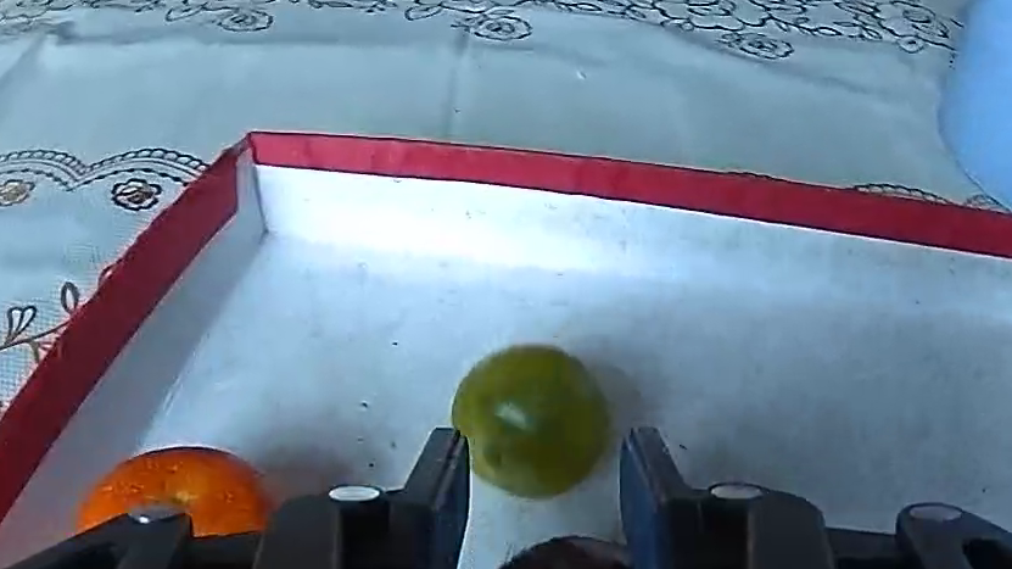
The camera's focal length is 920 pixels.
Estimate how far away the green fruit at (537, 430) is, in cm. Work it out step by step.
Physical span: about 3.3 cm
Edge pixels: (502, 348), (564, 494)
Span in pixels = sqrt((564 - 502)^2 + (494 - 348)^2) = 159 px
Depth = focal length * physical span / span in pixels = 920 * 3.3 / 159 = 19.1 cm
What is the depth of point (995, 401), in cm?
21.7
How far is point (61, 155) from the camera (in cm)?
30.4
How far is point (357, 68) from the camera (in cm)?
36.3
